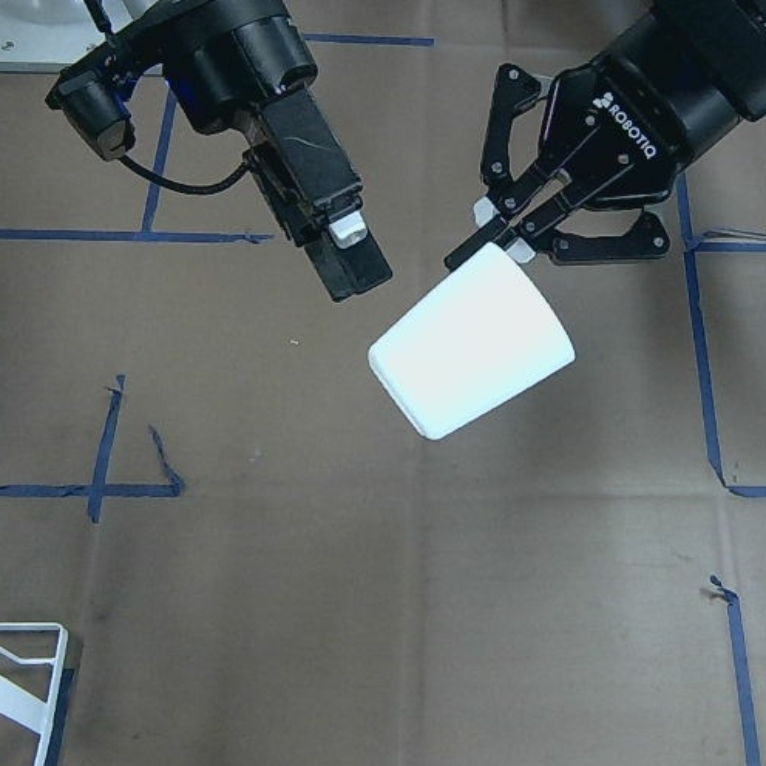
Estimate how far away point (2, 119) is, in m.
1.019
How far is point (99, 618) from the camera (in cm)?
79.4
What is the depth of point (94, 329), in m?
0.911
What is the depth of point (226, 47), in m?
0.541
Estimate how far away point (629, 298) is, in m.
0.953
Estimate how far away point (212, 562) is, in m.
0.822
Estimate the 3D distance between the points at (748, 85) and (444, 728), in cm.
51.1
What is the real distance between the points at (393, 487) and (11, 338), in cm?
35.1
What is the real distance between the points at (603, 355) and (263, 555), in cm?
32.3
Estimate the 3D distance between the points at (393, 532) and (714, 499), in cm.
25.7
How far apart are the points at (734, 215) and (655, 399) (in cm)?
20.7
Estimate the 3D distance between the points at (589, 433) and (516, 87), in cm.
41.0
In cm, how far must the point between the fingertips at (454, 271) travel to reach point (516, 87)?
9.8
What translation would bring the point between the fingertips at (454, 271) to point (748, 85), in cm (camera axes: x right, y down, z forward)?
13.2, -7.7, -7.6
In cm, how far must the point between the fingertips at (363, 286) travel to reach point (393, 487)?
30.0
